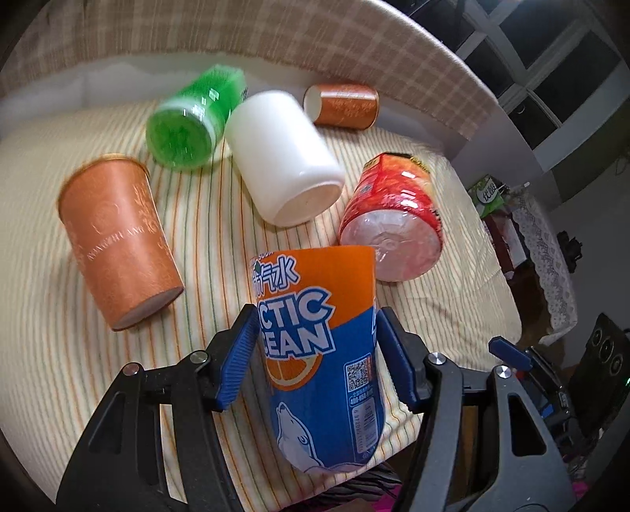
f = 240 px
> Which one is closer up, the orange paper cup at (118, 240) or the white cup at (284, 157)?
orange paper cup
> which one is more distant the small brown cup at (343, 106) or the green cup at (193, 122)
small brown cup
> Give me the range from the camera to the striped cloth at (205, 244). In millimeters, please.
168
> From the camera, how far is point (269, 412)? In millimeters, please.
134
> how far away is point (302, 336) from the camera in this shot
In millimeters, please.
95
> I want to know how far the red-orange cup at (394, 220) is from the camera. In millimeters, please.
158
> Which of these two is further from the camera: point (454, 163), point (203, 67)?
point (454, 163)
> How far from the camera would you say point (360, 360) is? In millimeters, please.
95
